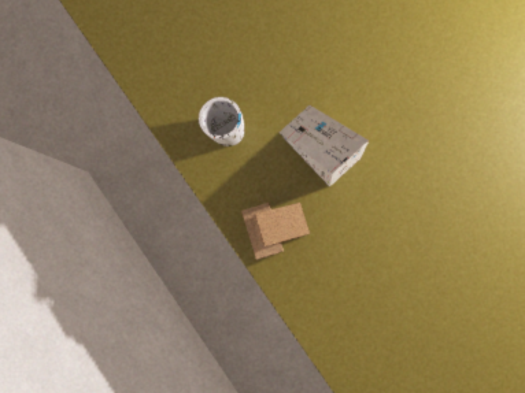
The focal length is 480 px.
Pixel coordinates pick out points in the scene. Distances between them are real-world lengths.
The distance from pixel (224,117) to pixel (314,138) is 14.8 centimetres.
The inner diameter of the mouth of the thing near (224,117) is 4.9 centimetres.
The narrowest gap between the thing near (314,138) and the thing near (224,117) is 5.1 centimetres.
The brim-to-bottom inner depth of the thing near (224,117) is 6.0 centimetres.
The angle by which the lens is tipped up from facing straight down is 10°.
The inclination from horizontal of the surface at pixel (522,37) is 0°.
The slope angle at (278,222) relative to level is 27°.
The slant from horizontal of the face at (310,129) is 44°.
